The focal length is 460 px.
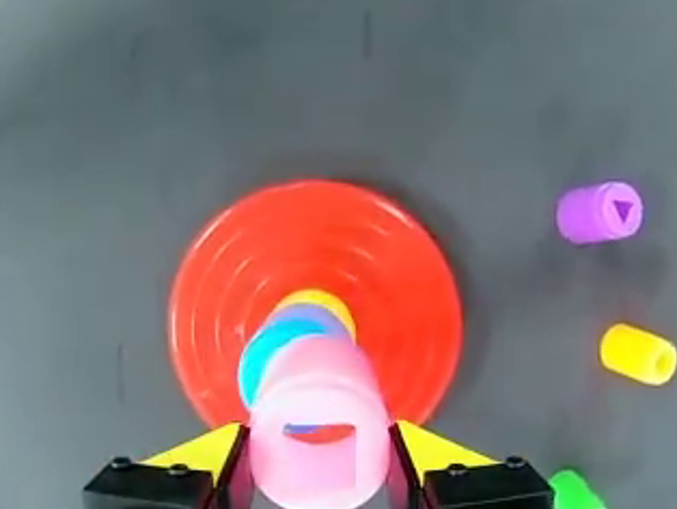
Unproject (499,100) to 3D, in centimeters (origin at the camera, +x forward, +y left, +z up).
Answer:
(26.7, -10.2, 9.9)

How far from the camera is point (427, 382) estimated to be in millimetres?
250

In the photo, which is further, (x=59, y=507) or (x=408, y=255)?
(x=59, y=507)

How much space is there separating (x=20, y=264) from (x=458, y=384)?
31.5cm

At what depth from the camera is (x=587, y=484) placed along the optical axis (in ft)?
0.881

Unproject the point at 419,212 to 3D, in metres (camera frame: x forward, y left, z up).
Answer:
(0.270, -0.048, 0.025)

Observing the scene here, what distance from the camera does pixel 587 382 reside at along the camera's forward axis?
26.8 cm

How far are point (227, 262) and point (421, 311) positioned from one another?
111mm

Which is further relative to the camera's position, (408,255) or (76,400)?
(76,400)

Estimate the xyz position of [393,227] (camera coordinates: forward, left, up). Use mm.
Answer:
(249, -30, 15)

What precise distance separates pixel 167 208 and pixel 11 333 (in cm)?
16.4

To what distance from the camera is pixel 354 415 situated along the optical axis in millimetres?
105

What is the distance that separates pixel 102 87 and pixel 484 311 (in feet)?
0.964

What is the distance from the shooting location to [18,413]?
27.7 centimetres

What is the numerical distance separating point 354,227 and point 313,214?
0.077 ft

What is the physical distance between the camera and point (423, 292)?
25.0 cm

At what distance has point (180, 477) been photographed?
0.082 meters

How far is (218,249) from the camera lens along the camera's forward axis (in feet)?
0.816

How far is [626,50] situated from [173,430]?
420mm

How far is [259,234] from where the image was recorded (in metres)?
0.248
